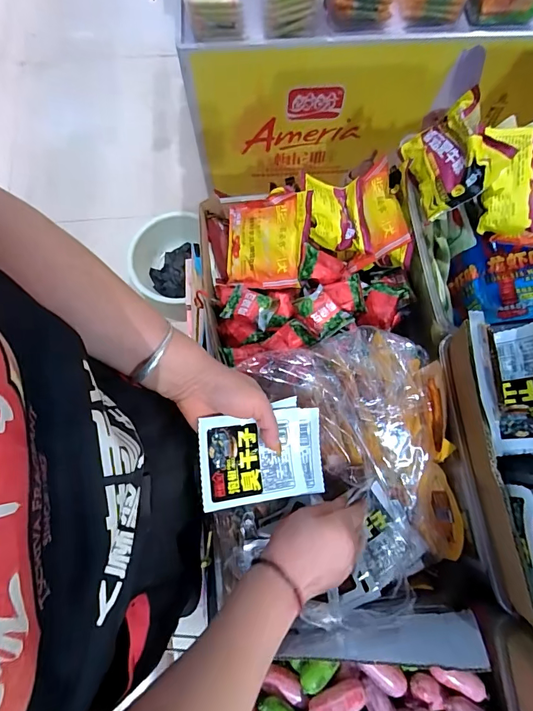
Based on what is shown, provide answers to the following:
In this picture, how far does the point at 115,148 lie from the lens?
63.33 inches

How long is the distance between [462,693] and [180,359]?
44.6cm

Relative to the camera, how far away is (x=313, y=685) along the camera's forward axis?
1.369ft

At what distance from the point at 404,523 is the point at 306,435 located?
197mm

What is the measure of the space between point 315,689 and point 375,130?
1117 mm

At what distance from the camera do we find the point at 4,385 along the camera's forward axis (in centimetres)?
17.8

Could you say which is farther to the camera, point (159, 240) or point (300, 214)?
point (159, 240)

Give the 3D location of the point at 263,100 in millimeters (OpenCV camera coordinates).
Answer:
(-7, -594, 926)

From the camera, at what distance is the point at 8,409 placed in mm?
176

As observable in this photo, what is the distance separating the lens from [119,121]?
1.56m

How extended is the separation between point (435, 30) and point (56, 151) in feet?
4.90

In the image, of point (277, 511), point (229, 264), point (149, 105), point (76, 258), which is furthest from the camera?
point (149, 105)

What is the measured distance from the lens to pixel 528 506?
0.33 m

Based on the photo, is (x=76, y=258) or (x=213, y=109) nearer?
(x=76, y=258)

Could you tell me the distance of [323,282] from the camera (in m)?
0.55

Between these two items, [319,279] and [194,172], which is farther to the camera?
[194,172]

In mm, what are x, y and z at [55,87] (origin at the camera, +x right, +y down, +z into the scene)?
(-839, -1069, 1586)

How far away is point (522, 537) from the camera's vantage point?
33.6 centimetres

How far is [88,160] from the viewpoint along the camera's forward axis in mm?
1659

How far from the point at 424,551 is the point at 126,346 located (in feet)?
1.42

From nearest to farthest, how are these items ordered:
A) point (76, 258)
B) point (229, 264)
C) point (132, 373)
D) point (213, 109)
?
1. point (76, 258)
2. point (132, 373)
3. point (229, 264)
4. point (213, 109)

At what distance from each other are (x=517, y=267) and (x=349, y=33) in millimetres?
649

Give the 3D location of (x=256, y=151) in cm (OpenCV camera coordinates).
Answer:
(-2.6, -54.9, 107.2)
